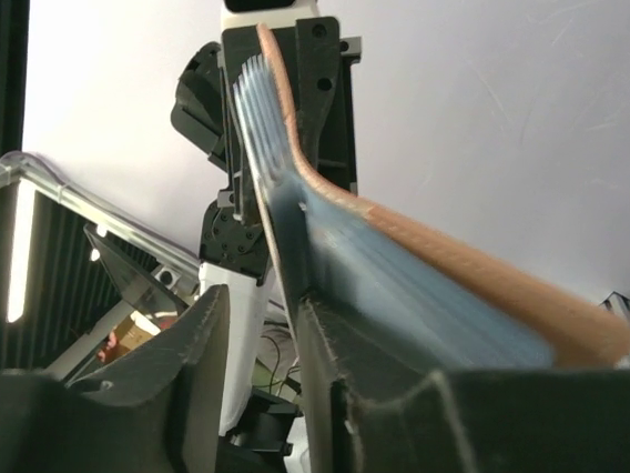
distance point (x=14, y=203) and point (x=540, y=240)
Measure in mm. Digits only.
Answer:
2910
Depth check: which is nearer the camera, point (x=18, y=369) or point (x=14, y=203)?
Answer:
point (x=14, y=203)
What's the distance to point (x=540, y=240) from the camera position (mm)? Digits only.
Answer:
654
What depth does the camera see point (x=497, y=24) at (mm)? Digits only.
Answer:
548
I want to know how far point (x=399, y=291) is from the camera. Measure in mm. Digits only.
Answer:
113
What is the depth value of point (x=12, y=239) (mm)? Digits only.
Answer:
2804
